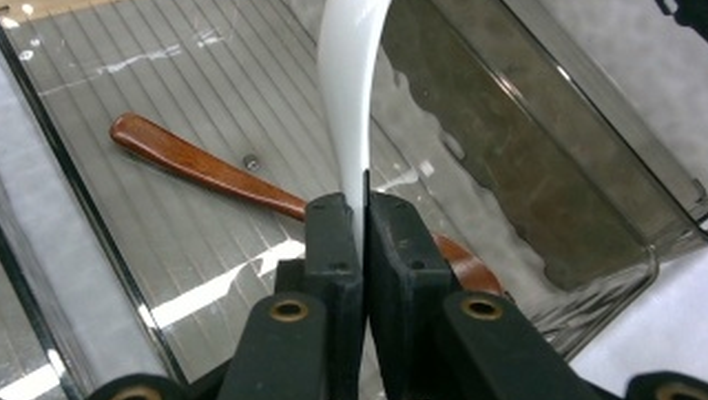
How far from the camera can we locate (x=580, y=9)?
0.339 meters

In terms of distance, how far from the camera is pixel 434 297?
0.254ft

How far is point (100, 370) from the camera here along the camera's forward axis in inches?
6.57

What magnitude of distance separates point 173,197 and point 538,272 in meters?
0.182

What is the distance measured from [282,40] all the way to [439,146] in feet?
0.343

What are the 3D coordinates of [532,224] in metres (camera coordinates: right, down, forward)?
(0.081, 0.011, 0.227)

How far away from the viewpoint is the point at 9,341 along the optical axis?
161 millimetres

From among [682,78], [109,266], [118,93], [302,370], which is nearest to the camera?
[302,370]

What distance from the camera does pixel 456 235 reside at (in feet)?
0.801

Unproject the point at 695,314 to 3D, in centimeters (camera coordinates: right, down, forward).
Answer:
(18.3, 6.2, 27.2)

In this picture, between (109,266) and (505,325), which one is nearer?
(505,325)

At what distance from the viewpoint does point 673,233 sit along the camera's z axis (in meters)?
0.191

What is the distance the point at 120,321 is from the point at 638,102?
13.28 inches

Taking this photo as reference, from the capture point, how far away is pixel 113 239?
7.35 inches

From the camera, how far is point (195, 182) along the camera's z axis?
0.208 m

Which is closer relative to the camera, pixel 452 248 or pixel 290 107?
pixel 452 248

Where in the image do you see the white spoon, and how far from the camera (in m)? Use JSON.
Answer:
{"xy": [350, 67], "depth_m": 0.105}

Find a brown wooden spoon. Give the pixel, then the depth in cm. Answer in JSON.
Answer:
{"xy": [200, 166], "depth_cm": 20.8}

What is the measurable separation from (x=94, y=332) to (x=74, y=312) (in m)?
0.011
